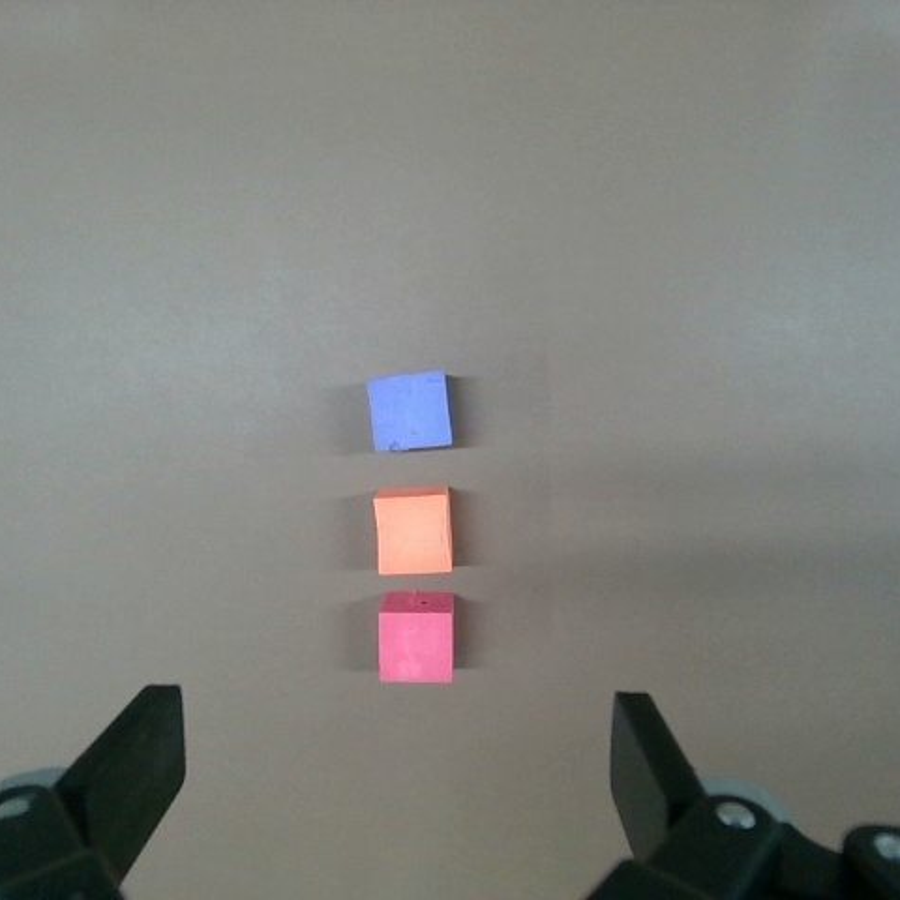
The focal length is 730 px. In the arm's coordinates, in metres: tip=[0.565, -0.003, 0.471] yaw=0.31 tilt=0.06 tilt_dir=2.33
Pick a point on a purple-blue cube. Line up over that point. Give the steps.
Purple-blue cube: pixel (411, 417)
Where the gripper would land: (445, 515)
Offset right in the picture ≈ -0.025 m
Offset up in the picture ≈ 0.079 m
Picture right, in the arm's axes = (cos(yaw), sin(yaw)) = (cos(0.31), sin(0.31)) = (0.952, 0.305)
Picture up, in the arm's axes = (-sin(yaw), cos(yaw)) = (-0.305, 0.952)
Move = offset right * picture right + offset up * picture up = -0.025 * (0.952, 0.305) + 0.079 * (-0.305, 0.952) = (-0.048, 0.068) m
Goal = tip + move = (0.565, -0.003) + (-0.048, 0.068) = (0.517, 0.065) m
Length of the move = sqrt((-0.048)^2 + 0.068^2) = 0.083 m
Lined up before the move (within 0.02 m)? 0.083 >= 0.02, so no
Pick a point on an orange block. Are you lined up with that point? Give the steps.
Orange block: pixel (411, 514)
Where the gripper would land: (445, 515)
Offset right in the picture ≈ -0.028 m
Offset up in the picture ≈ 0.001 m
Picture right, in the arm's axes = (cos(yaw), sin(yaw)) = (cos(0.31), sin(0.31)) = (0.952, 0.305)
Picture up, in the arm's axes = (-sin(yaw), cos(yaw)) = (-0.305, 0.952)
Move = offset right * picture right + offset up * picture up = -0.028 * (0.952, 0.305) + 0.001 * (-0.305, 0.952) = (-0.027, -0.008) m
Goal = tip + move = (0.565, -0.003) + (-0.027, -0.008) = (0.538, -0.011) m
Length of the move = sqrt((-0.027)^2 + (-0.008)^2) = 0.028 m
Lined up (within 0.02 m)? 0.028 >= 0.02, so no
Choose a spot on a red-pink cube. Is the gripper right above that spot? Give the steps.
Red-pink cube: pixel (415, 619)
Where the gripper would land: (445, 515)
Offset right in the picture ≈ -0.026 m
Offset up in the picture ≈ -0.085 m
Picture right, in the arm's axes = (cos(yaw), sin(yaw)) = (cos(0.31), sin(0.31)) = (0.952, 0.305)
Picture up, in the arm's axes = (-sin(yaw), cos(yaw)) = (-0.305, 0.952)
Move = offset right * picture right + offset up * picture up = -0.026 * (0.952, 0.305) + (-0.085) * (-0.305, 0.952) = (0.001, -0.089) m
Goal = tip + move = (0.565, -0.003) + (0.001, -0.089) = (0.566, -0.092) m
Length of the move = sqrt(0.001^2 + (-0.089)^2) = 0.089 m
Lined up (within 0.02 m)? 0.089 >= 0.02, so no
